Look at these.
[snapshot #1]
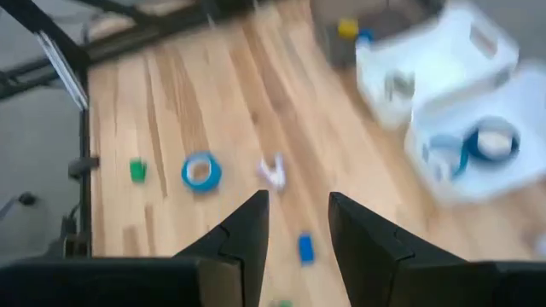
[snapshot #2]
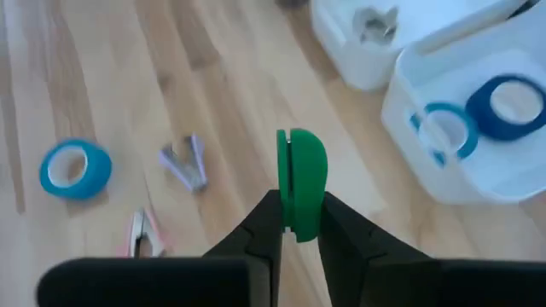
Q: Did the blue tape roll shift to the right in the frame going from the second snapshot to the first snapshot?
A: Yes
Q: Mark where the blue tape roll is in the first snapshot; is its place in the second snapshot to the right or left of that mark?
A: Left
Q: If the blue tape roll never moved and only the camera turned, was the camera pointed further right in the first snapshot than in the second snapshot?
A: No
